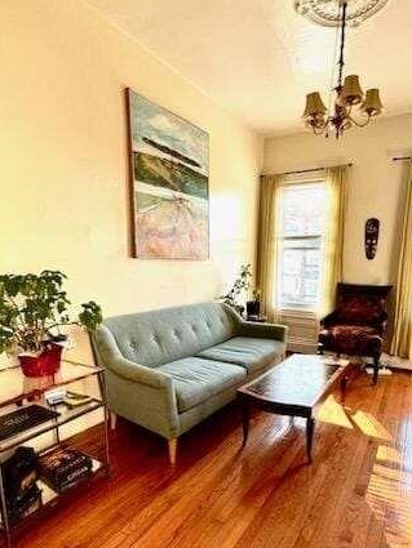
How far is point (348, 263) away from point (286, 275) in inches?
34.1

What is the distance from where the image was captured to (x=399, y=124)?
4073 millimetres

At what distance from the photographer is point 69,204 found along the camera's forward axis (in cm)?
262

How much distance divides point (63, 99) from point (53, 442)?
7.58ft

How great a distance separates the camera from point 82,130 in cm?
272

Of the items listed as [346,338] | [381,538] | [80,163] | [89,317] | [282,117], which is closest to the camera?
[381,538]

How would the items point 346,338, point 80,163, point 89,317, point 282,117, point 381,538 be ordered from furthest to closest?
point 282,117, point 346,338, point 80,163, point 89,317, point 381,538

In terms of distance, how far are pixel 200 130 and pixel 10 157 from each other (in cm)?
198

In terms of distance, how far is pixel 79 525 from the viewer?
163 centimetres

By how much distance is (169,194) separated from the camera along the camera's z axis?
11.1ft

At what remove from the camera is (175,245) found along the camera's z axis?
11.3ft

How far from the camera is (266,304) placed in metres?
4.94

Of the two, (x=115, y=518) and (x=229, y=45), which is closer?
(x=115, y=518)

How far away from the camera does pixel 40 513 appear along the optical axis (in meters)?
1.71

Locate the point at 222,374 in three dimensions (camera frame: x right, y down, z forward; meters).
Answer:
(0.13, 0.78, 2.58)

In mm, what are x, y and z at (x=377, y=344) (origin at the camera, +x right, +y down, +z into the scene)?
(1818, 752, 3420)

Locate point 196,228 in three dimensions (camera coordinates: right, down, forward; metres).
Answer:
(-0.07, -0.44, 3.72)

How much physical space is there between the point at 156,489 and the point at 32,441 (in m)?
0.93

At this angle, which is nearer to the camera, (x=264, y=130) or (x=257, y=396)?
(x=257, y=396)

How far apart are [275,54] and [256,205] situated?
2.05 metres

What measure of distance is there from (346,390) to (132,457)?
2.21m

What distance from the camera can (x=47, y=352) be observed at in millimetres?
1933

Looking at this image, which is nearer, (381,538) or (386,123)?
(381,538)
